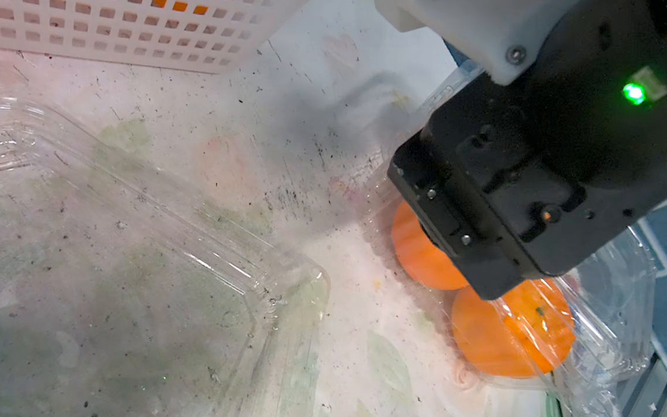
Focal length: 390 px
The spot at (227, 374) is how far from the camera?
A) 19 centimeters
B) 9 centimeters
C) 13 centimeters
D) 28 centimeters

A

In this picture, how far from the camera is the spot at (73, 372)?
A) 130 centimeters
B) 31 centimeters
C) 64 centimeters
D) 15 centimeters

D

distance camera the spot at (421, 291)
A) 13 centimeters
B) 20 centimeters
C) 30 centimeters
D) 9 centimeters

C

